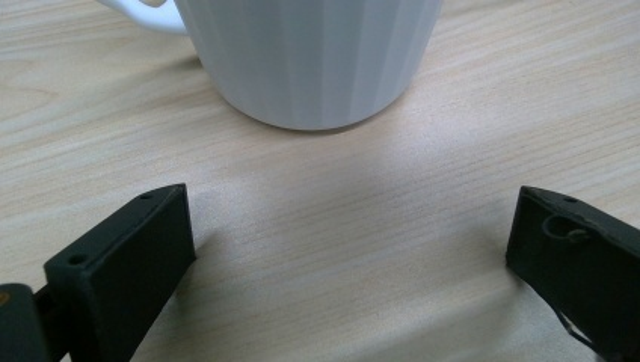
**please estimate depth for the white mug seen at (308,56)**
84 millimetres.

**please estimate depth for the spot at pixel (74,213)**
106 millimetres.

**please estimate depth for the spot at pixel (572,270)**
66 millimetres.

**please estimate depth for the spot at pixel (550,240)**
71 millimetres.

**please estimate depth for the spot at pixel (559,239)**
68 millimetres.

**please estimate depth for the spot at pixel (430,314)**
91 millimetres.

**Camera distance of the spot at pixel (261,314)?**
92 millimetres.

